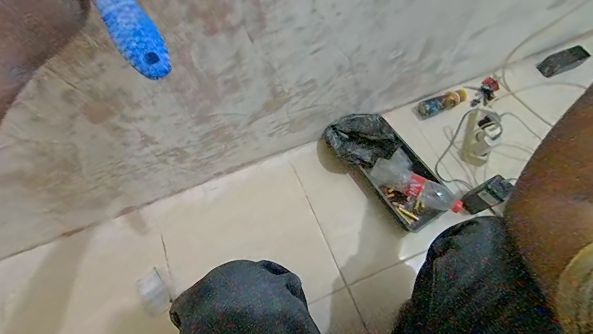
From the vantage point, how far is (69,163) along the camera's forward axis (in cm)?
55.9

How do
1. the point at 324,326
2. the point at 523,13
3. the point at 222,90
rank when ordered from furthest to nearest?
1. the point at 523,13
2. the point at 324,326
3. the point at 222,90

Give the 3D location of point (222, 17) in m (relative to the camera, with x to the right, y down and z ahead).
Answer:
(-0.108, -0.219, 0.417)

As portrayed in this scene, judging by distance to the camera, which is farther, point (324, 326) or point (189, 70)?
point (324, 326)

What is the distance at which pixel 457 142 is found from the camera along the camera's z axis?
88.0cm

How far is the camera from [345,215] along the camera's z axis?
784mm

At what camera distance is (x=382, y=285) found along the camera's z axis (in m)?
0.714

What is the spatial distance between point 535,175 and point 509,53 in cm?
76.1

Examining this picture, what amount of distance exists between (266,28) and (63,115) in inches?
13.98

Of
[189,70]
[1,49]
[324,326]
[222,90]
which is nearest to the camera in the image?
[1,49]

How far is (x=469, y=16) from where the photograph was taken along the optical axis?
28.28 inches

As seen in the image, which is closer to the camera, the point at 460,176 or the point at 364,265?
the point at 364,265

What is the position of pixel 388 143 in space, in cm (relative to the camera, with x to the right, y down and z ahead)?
(26.0, -6.6, 80.4)

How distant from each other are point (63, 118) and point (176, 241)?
0.430m

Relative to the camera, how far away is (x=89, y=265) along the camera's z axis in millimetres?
785

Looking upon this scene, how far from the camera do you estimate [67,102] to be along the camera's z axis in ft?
1.419

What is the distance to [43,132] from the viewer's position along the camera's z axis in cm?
46.5

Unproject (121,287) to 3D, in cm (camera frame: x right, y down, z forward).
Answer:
(-47.0, 32.4, 76.4)

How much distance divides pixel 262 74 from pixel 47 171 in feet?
1.499

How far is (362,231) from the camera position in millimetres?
761

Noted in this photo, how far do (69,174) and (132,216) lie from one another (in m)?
0.261

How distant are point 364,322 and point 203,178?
0.563m
